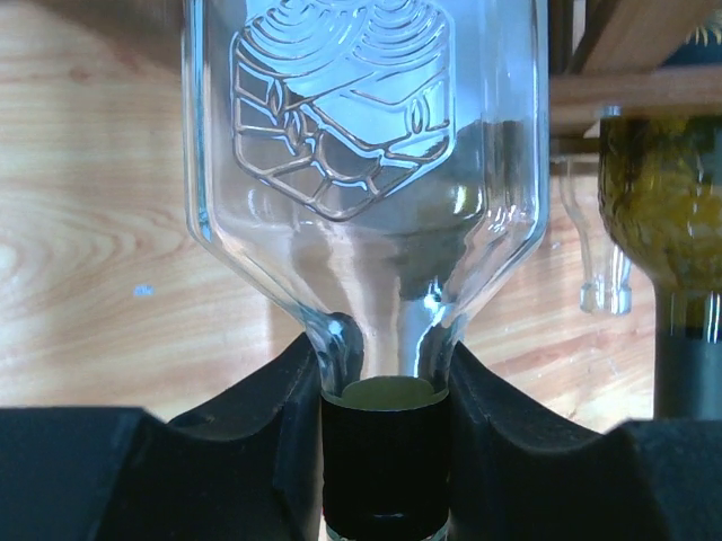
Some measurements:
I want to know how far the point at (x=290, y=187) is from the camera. 9.0 cm.
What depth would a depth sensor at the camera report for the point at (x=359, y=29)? 8.6 cm.
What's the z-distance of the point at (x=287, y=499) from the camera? 7.9 cm.
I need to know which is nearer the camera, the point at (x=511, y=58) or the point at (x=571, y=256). The point at (x=511, y=58).
